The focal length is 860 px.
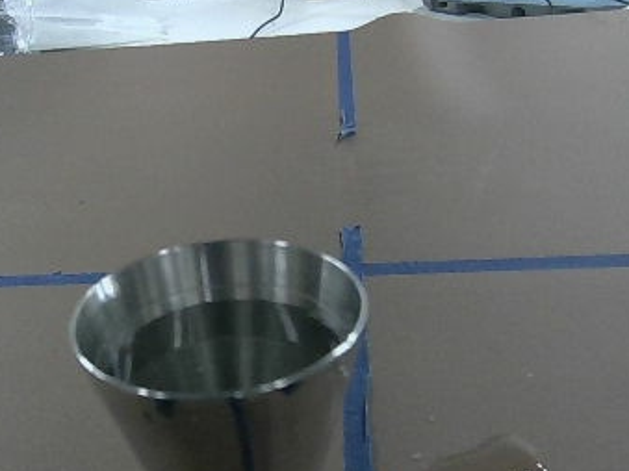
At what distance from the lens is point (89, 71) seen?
68.5cm

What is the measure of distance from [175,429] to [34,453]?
18.1cm

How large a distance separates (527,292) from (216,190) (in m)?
0.18

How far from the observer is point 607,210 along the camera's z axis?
0.42 m

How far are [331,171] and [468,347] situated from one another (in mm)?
176

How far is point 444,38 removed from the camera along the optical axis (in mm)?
687

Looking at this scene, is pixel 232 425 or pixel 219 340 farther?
pixel 219 340

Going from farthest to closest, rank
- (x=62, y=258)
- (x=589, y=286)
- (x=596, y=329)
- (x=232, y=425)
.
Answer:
(x=62, y=258) → (x=589, y=286) → (x=596, y=329) → (x=232, y=425)

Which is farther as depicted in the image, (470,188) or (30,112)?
(30,112)

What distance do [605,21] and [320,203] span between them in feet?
1.22

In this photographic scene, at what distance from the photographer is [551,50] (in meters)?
0.64

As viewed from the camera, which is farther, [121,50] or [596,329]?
[121,50]

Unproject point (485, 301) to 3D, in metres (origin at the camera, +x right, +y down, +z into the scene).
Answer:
(0.067, 0.026, 0.352)

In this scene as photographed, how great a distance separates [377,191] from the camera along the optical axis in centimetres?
44.9

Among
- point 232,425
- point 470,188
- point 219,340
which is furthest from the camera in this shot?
point 470,188

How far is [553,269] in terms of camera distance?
14.61 inches

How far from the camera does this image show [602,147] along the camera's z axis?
481 mm

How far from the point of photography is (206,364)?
0.15 meters

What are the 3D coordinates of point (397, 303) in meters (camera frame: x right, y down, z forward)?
(0.033, 0.027, 0.355)

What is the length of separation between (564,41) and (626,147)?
0.21 meters

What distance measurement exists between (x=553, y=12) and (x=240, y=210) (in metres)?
0.75

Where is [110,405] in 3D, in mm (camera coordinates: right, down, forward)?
(-31, 26, 128)

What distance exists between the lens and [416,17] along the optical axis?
0.73 metres
